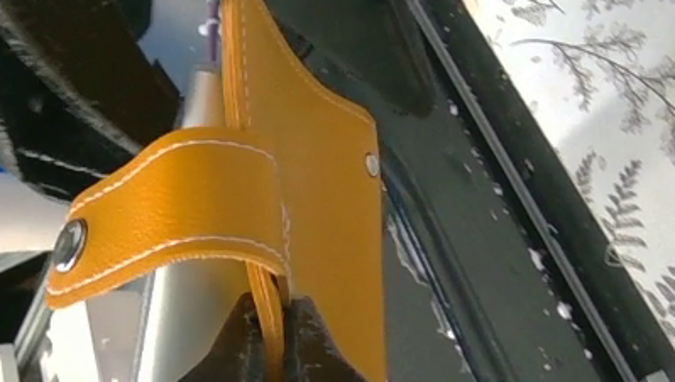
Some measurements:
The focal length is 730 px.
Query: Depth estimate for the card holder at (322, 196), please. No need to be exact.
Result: about 17 cm
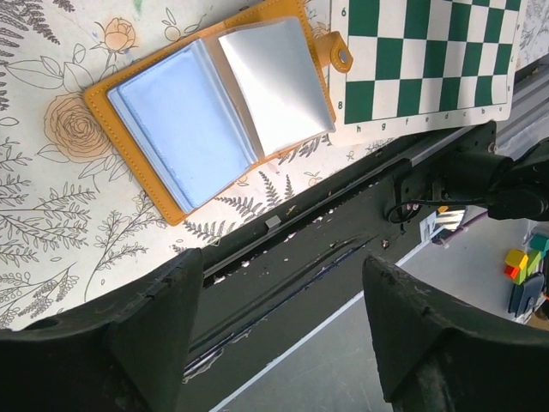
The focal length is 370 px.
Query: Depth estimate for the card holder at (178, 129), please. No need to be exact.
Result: about 24 cm
